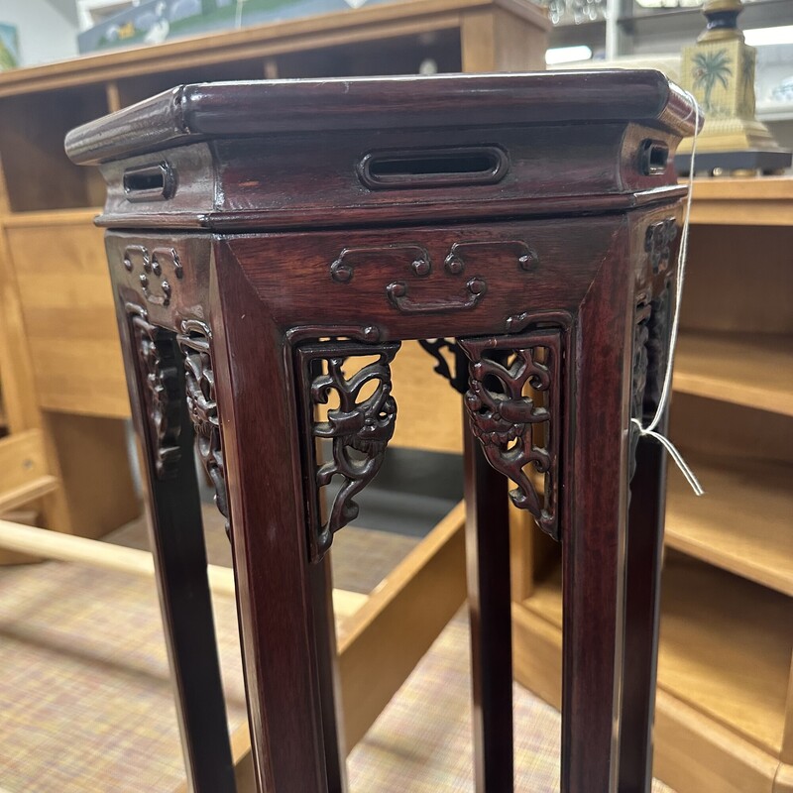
The distance from the camera to the rectangular cutout handle at pixel (x=433, y=168) is 548 mm.
The real-world distance between the carved fretwork panel at pixel (x=342, y=427) and the rectangular cutout handle at pixel (x=433, y=168) is approximately 131 mm.
Of the carved fretwork panel at pixel (x=342, y=427) and the white string tag, the camera is closer to the carved fretwork panel.
Between the point at (x=711, y=97) and the point at (x=584, y=261), the one that lies farther from the camera is the point at (x=711, y=97).
The estimated depth of the point at (x=266, y=514) from the camera is 526 mm.
The Euclidean distance from the point at (x=335, y=115) to the white string tag at pixel (x=675, y=326) measures 237 mm.
